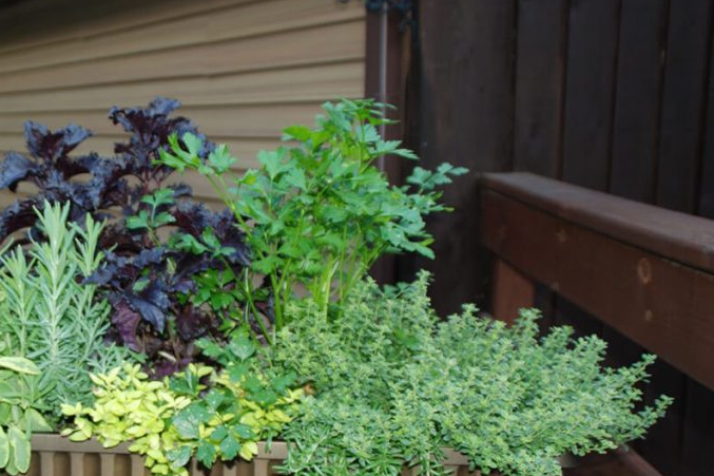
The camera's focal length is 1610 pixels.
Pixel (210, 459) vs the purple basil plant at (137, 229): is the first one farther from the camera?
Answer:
no
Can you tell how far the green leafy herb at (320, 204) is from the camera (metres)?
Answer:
1.34
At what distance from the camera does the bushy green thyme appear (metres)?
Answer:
1.21
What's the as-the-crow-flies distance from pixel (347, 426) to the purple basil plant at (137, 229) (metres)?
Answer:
0.29
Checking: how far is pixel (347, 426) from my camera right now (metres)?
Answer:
1.22
